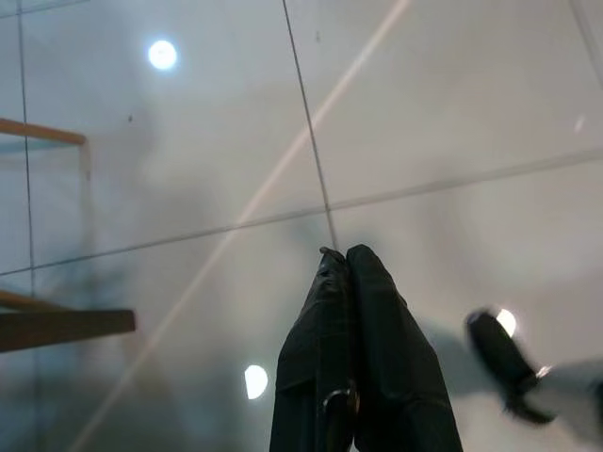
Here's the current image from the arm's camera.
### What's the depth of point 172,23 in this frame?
861 millimetres

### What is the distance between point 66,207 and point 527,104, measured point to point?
1026 millimetres

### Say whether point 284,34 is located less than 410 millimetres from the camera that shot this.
no

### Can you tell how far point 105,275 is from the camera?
828 millimetres

